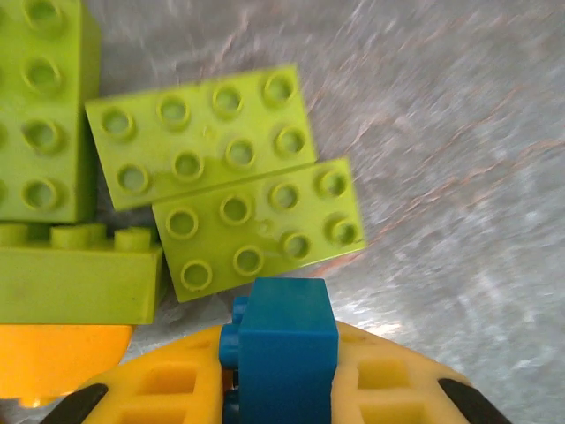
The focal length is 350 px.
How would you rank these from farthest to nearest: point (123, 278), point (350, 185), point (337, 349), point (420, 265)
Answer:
point (420, 265) → point (350, 185) → point (123, 278) → point (337, 349)

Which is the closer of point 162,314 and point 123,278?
point 123,278

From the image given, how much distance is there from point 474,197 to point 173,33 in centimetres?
13.4

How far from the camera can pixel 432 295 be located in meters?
0.145

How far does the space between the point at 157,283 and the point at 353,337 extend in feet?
0.178

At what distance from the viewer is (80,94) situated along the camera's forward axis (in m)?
0.099

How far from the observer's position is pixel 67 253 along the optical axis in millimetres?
88

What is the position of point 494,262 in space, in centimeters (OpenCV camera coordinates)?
(9.4, 2.2, 15.0)

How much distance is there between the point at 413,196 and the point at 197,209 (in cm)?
8.7

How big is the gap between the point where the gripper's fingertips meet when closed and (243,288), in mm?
39

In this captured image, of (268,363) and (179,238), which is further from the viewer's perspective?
(179,238)

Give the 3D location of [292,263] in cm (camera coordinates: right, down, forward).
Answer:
(0.5, 1.6, 11.2)

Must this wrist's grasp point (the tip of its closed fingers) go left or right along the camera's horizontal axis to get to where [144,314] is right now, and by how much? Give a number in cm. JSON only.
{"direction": "left", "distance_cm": 3.7}

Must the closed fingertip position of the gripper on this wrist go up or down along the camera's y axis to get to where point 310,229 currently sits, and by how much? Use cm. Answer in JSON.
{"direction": "up", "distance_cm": 2.9}

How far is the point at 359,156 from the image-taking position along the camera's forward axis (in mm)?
135

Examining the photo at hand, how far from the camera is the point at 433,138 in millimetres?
141

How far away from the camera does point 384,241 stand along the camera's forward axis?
139 mm

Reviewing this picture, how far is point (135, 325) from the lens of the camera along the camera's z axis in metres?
0.095

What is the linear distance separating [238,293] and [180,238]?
3.7cm

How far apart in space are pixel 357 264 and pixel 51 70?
120 mm

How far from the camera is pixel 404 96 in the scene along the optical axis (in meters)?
0.137

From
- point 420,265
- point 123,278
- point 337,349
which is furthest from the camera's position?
point 420,265

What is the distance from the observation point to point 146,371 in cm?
6.9

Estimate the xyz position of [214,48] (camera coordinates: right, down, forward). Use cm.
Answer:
(-2.2, -5.8, 12.2)

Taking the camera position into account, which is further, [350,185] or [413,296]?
[413,296]

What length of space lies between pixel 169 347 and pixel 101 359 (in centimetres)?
2.8

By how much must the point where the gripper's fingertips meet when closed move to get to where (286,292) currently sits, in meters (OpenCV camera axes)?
(0.001, -0.015, -0.006)
